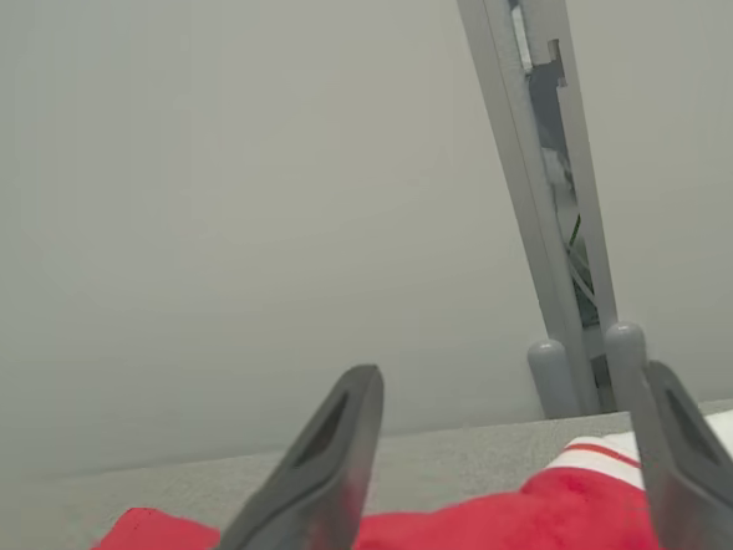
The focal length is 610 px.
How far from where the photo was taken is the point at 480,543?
0.727 feet

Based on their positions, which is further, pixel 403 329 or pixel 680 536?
pixel 403 329

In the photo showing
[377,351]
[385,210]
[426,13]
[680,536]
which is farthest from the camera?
[377,351]

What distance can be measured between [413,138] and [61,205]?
337 mm

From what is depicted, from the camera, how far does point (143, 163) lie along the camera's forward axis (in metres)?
0.58

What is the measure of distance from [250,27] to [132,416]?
467 millimetres

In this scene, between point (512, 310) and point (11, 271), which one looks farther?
point (11, 271)

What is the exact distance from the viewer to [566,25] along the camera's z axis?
17.34 inches

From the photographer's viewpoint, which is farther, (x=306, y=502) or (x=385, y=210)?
(x=385, y=210)

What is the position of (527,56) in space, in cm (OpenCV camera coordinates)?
(12.3, -17.0, 46.1)

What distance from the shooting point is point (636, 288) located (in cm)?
53.5

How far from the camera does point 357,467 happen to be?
0.09 m

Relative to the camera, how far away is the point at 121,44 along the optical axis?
52.9cm

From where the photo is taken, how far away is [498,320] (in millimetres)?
575

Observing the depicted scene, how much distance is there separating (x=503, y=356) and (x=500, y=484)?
30.2 cm

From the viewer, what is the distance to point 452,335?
0.60 meters

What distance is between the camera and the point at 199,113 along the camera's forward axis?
0.54 meters

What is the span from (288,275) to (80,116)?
0.21m

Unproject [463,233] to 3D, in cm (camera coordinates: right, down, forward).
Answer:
(8.5, -3.7, 53.8)

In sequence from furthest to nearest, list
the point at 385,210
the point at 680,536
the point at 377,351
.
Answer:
1. the point at 377,351
2. the point at 385,210
3. the point at 680,536

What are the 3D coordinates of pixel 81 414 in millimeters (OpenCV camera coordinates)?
(-317, 160, 774)

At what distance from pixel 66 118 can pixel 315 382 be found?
32.6 centimetres

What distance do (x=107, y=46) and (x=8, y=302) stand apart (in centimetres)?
31.2
